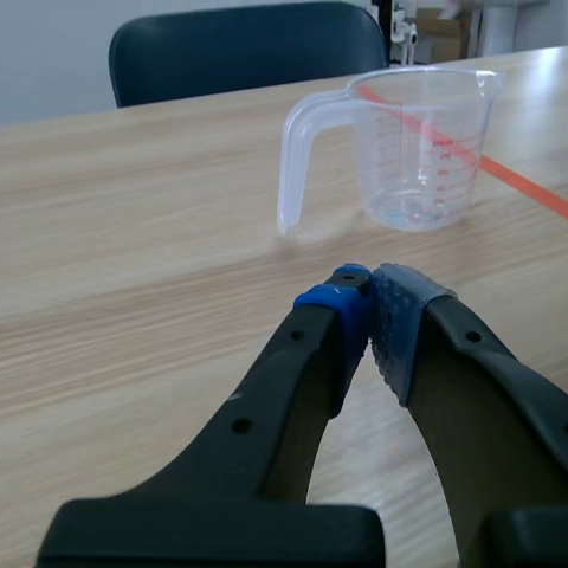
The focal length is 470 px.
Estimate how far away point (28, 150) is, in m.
0.471
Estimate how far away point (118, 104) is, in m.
0.666
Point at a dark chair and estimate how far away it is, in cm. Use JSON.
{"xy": [245, 50], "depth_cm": 71.7}
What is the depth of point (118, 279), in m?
0.287
